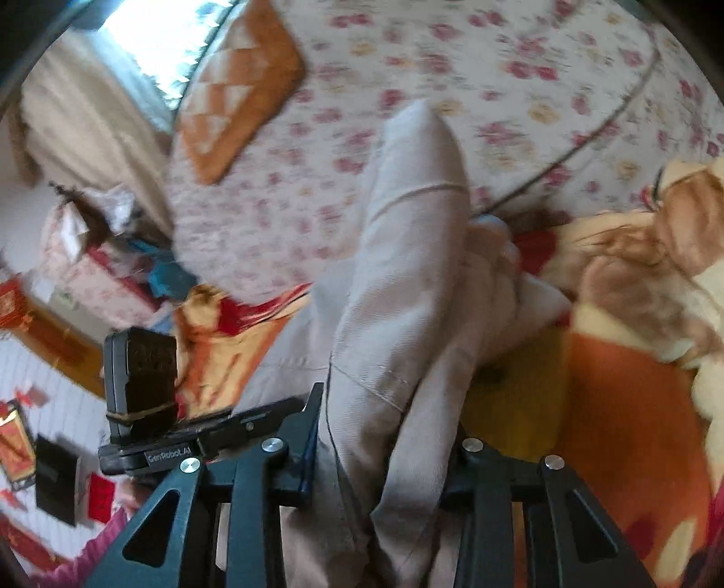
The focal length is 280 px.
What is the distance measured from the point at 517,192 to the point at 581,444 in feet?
0.763

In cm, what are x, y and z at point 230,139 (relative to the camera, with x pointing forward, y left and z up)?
(39.4, 24.7, 33.3)

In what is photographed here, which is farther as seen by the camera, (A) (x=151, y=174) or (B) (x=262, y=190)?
(A) (x=151, y=174)

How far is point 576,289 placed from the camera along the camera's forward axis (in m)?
0.181

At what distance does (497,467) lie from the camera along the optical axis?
0.065m

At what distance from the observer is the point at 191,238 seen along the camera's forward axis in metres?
0.770

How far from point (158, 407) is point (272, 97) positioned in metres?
0.424

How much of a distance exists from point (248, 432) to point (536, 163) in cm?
32.8

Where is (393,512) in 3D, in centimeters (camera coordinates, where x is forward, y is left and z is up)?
(7.0, -0.9, -5.8)

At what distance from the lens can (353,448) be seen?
0.265ft

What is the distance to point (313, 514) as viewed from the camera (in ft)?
0.231

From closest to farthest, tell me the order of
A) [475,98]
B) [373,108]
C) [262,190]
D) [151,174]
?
[475,98], [373,108], [262,190], [151,174]

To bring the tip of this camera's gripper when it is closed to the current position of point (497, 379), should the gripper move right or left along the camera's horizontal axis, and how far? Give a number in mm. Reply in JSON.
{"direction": "right", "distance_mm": 100}

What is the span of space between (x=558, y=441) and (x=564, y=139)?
254mm

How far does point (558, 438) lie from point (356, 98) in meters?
0.408

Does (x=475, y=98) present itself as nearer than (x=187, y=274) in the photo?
Yes

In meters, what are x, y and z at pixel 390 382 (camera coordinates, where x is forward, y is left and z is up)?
(0.084, -0.008, -0.019)

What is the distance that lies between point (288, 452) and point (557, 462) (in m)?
0.084

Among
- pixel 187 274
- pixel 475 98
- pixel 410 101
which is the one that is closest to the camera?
pixel 475 98

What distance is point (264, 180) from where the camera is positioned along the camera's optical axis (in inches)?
17.39

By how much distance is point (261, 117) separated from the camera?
0.338 meters

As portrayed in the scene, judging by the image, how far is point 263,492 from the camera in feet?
0.195

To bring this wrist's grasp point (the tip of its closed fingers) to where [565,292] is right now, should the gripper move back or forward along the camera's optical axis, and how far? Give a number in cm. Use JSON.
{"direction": "forward", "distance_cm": 5.9}

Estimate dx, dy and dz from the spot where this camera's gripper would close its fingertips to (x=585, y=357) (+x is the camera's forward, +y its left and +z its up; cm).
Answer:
(2.2, -15.5, 1.0)

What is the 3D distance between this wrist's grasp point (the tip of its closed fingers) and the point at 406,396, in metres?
0.049

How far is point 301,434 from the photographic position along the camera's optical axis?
0.289 feet
